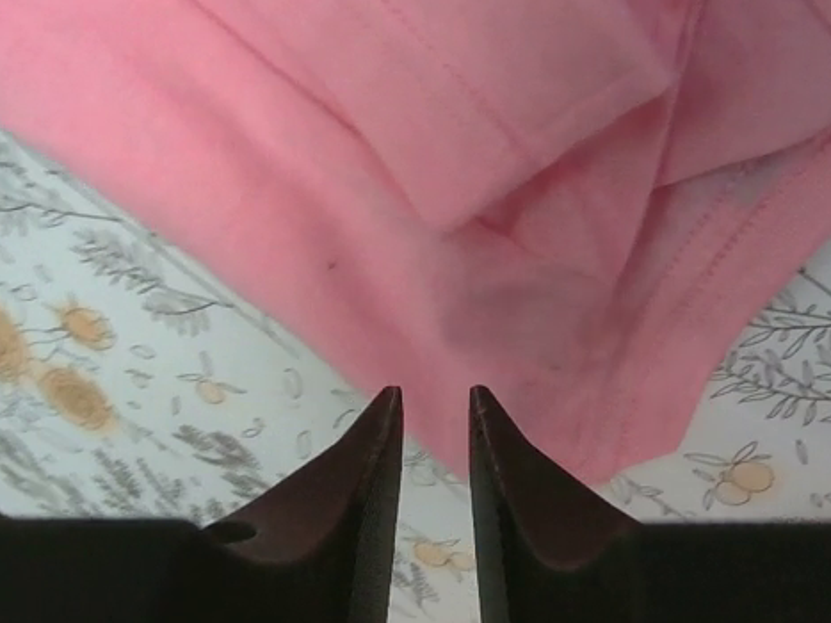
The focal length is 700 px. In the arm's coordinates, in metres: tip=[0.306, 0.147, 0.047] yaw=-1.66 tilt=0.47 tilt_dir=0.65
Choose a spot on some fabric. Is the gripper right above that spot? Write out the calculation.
Fabric: at (513, 132)
Spot straight below the gripper: (466, 343)
Gap right in the image: about 0.010 m
Gap up in the image: about 0.054 m
Image right, in the arm's axes = (cos(yaw), sin(yaw)) = (cos(-1.66), sin(-1.66)) = (-0.089, -0.996)
Image up, in the arm's axes = (-sin(yaw), cos(yaw)) = (0.996, -0.089)
Move = gap right * image right + gap up * image up = 0.010 * (-0.089, -0.996) + 0.054 * (0.996, -0.089) = (0.053, -0.015) m
New position = tip + move = (0.306, 0.147) + (0.053, -0.015) = (0.359, 0.132) m
Length of the move = sqrt(0.053^2 + (-0.015)^2) = 0.055 m
Lined up (within 0.02 m)? 0.055 >= 0.02, so no
